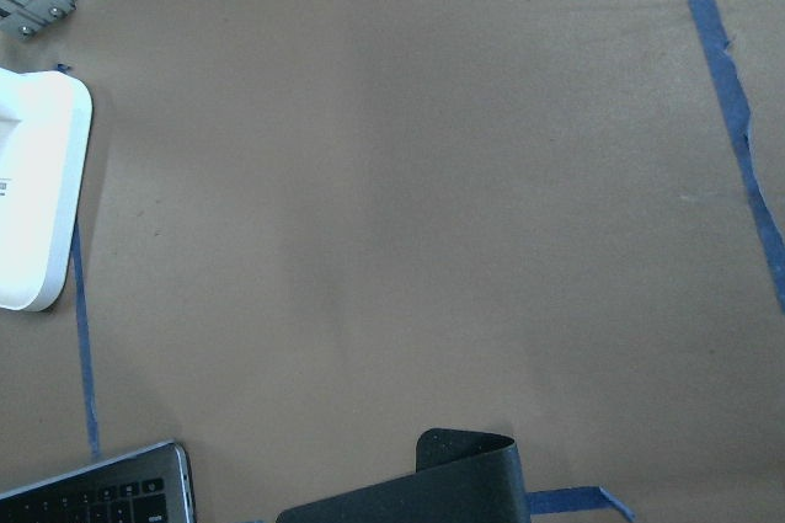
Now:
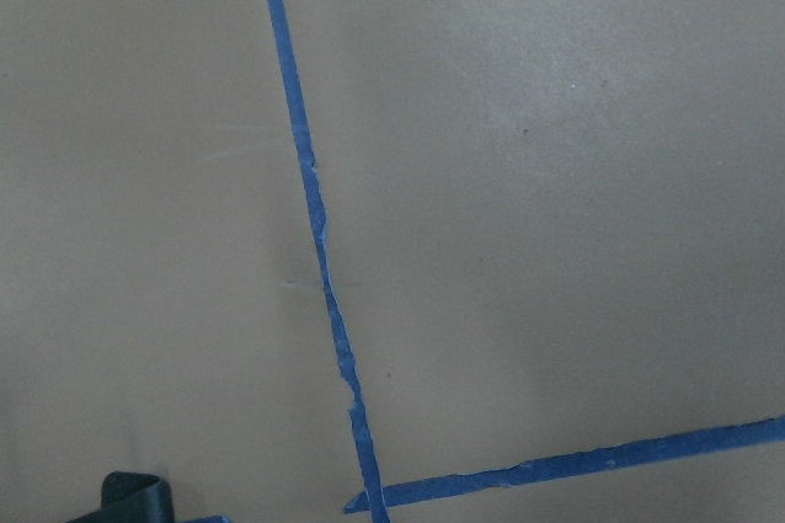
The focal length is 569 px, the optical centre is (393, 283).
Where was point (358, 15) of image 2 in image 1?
out of view
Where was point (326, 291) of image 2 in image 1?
[754, 203]
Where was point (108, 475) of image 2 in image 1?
[426, 432]
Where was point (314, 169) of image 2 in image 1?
[727, 50]
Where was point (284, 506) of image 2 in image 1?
[695, 477]
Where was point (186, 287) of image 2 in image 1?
[532, 205]
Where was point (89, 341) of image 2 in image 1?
[392, 272]
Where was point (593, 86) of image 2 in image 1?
out of view
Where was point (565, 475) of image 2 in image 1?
out of view
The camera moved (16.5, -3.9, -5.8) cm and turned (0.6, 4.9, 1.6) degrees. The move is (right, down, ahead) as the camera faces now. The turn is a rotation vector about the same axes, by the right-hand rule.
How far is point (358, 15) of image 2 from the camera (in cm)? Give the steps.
In image 1: out of view, so can't triangulate
Depth by eye ≈ 31.7 cm
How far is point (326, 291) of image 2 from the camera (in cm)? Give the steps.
In image 1: (754, 203)
Lens distortion: small
Without the rotation = (754, 203) rotated by (-0.6, -4.9, -1.6) degrees = (687, 204)
Shift in x = 687 - 326 = 361 px
Pixels from centre = 687 - 393 = 294 px
Depth = (focal length · move right - pixels from centre · move ahead) / shift = (569 · 16.5 - 294 · (-5.8)) / 361 = (9388.5 - (-1705.2)) / 361 = 11093.7 / 361 = 30.7 cm
